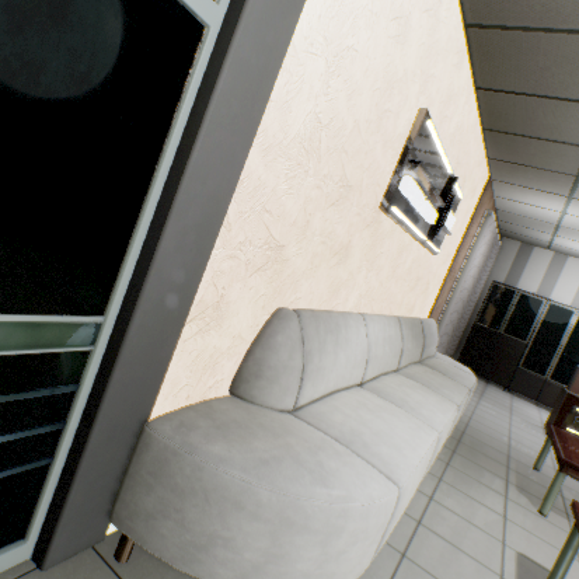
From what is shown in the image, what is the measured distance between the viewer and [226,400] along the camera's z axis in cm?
214

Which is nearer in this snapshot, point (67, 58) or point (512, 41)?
point (67, 58)

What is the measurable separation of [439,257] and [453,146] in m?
1.86

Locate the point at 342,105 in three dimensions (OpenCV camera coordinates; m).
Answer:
(0.25, -0.92, 2.23)

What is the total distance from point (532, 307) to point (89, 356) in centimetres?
1085

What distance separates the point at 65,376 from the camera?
4.75ft

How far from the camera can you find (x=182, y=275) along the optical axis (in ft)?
5.31

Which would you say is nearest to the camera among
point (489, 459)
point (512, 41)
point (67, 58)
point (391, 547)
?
point (67, 58)

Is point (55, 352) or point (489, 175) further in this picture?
point (489, 175)

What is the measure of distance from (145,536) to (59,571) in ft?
1.08

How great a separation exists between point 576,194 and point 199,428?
20.6 ft

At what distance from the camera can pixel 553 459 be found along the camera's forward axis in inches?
256

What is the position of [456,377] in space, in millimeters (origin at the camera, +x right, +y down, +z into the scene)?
(1909, 1016, 5681)

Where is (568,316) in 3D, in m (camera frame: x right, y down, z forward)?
(5.73, 0.51, 10.36)

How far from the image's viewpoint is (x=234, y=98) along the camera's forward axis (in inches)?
58.6

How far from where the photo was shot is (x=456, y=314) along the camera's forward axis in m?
8.72

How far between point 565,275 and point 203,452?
1123 centimetres

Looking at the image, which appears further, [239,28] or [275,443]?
[275,443]

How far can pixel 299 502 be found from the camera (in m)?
1.71

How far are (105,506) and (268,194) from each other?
57.3 inches

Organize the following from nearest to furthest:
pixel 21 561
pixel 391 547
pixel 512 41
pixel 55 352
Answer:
pixel 55 352
pixel 21 561
pixel 391 547
pixel 512 41

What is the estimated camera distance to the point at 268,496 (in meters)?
1.67

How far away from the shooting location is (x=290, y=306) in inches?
104
